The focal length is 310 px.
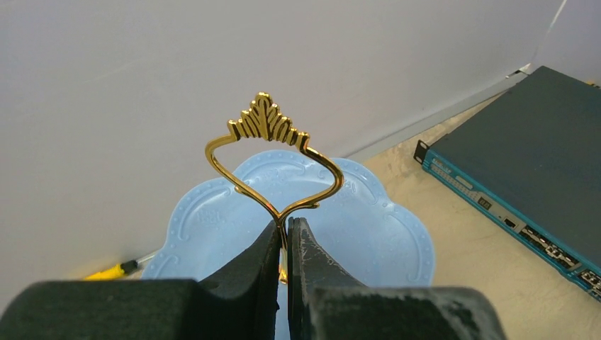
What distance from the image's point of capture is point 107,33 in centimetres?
24.3

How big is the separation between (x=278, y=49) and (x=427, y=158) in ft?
0.840

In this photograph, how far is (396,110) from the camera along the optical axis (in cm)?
49.5

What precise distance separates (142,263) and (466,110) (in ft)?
1.874

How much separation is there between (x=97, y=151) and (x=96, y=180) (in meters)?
0.038

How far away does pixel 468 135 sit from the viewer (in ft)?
1.411

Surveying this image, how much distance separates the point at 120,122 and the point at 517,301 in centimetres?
46.2

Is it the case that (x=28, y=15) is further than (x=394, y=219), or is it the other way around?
(x=28, y=15)

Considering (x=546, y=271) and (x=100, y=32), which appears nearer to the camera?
(x=100, y=32)

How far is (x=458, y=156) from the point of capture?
411 mm

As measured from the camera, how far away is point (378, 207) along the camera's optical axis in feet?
0.609

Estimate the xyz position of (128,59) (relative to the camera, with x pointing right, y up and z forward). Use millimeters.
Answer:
(-154, 99, 263)

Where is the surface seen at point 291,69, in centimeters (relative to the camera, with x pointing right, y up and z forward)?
(-1.6, 11.9, 34.9)

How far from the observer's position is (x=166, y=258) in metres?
0.167

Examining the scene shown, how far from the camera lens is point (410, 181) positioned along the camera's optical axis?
0.446 meters

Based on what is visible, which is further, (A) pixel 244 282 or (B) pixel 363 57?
(B) pixel 363 57

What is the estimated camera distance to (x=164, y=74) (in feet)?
0.938
